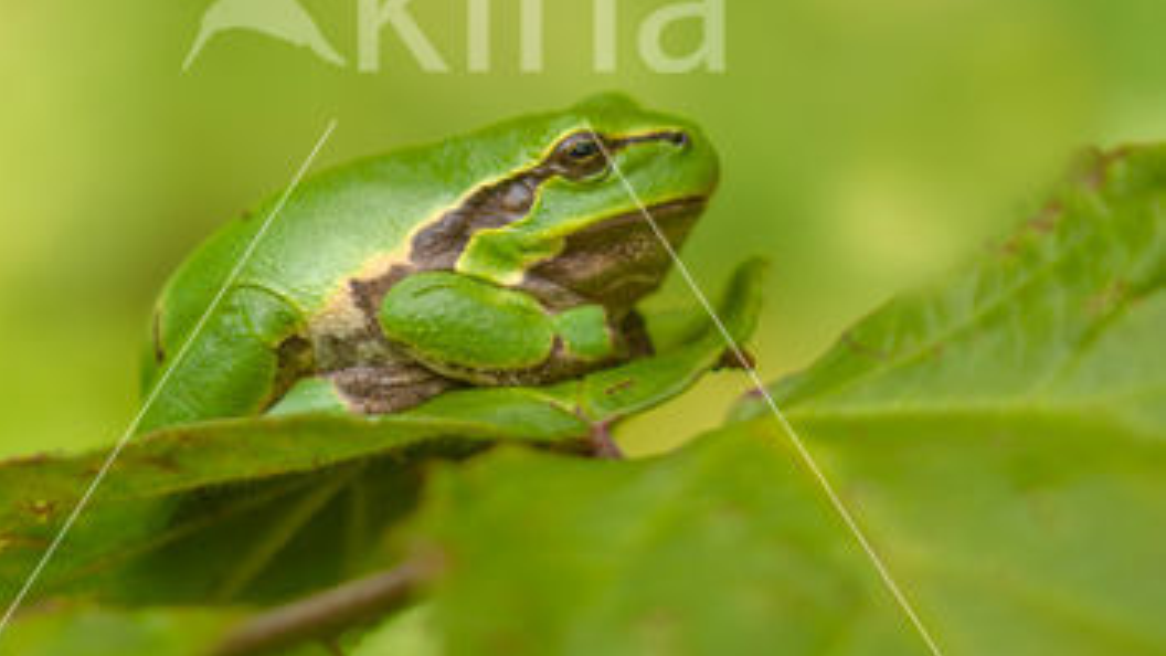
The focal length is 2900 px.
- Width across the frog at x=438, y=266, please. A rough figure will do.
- About 17 millimeters.
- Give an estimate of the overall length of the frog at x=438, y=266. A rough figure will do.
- About 42 millimeters.
